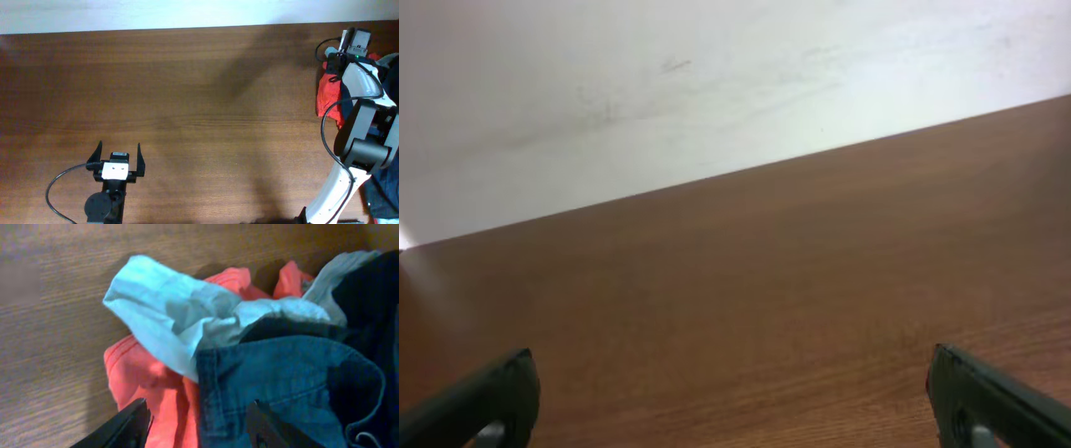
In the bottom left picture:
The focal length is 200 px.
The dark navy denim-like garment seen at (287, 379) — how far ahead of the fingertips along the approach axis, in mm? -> The dark navy denim-like garment seen at (287, 379) is 40mm ahead.
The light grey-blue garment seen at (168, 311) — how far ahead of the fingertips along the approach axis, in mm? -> The light grey-blue garment seen at (168, 311) is 83mm ahead.
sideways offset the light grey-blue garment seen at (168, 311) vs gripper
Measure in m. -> 0.024m to the left, approximately.
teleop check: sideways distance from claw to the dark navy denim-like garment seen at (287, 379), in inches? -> Something like 2.4in to the right.
